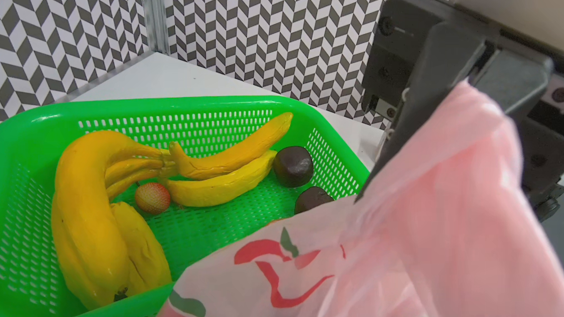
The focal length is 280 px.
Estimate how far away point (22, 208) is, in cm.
25.2
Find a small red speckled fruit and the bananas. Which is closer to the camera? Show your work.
Small red speckled fruit: pixel (152, 197), depth: about 33.2 cm
Bananas: pixel (100, 217), depth: about 22.9 cm
Comparison: 22.9 < 33.2
Closer: bananas
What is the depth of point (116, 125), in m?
0.337
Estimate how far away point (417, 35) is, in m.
0.123
